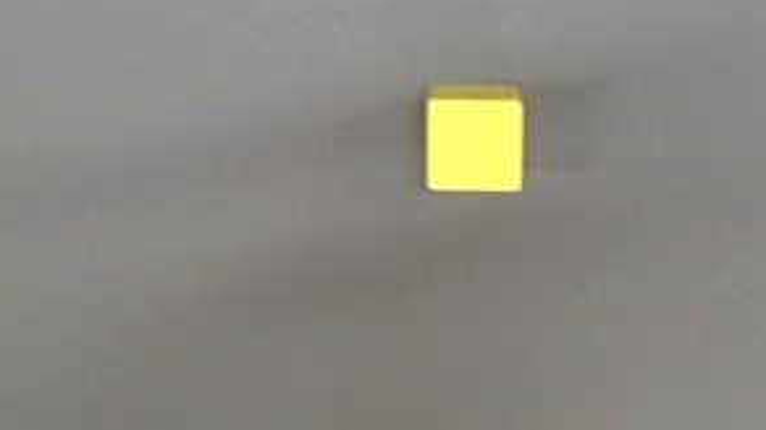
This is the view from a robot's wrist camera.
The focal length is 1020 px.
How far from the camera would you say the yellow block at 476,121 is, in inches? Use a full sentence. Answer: In this image, the depth of the yellow block at 476,121 is roughly 21.0 inches.
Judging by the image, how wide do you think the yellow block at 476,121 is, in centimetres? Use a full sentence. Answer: Measured across, the yellow block at 476,121 comes to 5.0 centimetres.
